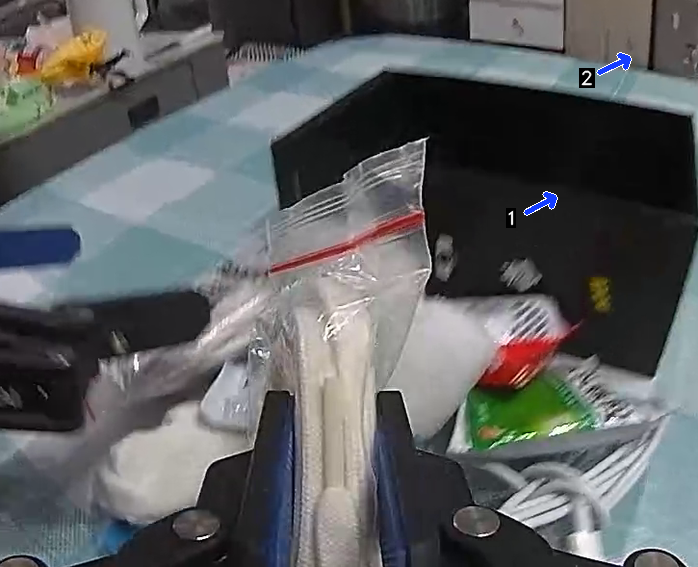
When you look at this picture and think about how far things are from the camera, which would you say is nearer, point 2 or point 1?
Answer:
Point 1.
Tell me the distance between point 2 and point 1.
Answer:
Roughly 184.1 cm.
